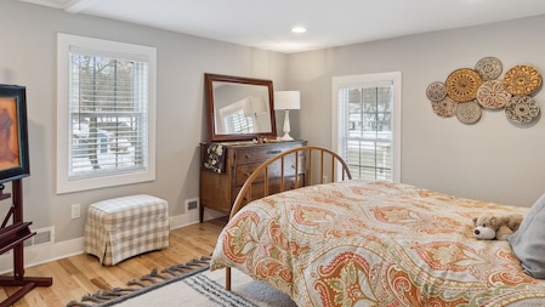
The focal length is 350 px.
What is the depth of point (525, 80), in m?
3.27
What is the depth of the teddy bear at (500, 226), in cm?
186.7
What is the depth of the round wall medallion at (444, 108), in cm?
379.0
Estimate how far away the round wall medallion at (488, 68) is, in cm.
347.7
